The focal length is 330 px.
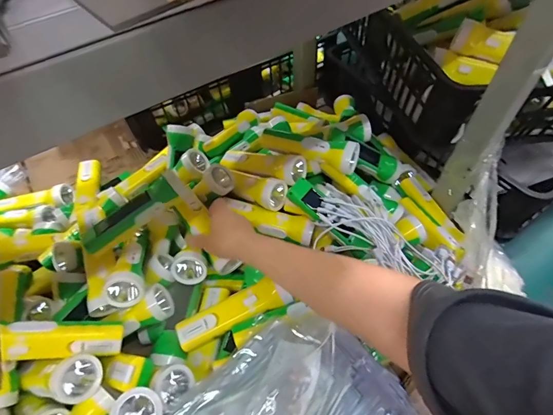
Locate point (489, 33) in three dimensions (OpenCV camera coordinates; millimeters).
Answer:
(339, -278, 534)

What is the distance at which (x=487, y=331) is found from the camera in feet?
0.77

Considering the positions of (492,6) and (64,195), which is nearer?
(492,6)

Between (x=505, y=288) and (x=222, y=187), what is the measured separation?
1.599ft

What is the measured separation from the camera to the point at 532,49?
0.37 metres

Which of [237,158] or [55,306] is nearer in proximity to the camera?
[55,306]

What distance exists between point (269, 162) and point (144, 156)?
1.231ft

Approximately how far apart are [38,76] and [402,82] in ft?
2.04

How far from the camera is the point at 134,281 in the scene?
45.9 centimetres

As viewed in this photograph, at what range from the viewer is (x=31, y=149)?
0.558 feet

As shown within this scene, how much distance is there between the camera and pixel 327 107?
91.1 centimetres

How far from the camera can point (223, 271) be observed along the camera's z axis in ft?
1.65

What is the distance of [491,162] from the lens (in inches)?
20.12

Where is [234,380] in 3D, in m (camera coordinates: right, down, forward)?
(-0.050, 0.208, 0.403)

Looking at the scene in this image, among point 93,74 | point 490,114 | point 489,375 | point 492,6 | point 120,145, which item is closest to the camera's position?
point 93,74

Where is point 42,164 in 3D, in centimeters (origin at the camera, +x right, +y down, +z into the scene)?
(-57.1, -10.5, 81.8)

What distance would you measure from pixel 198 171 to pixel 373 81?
44.5cm

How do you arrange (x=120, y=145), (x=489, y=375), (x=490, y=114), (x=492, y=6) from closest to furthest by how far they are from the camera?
(x=489, y=375) → (x=490, y=114) → (x=492, y=6) → (x=120, y=145)

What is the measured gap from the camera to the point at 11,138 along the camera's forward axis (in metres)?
0.16

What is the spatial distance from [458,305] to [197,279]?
360 mm

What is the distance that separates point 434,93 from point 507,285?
33.5 cm

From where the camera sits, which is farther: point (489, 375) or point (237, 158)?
point (237, 158)

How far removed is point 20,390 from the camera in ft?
1.44
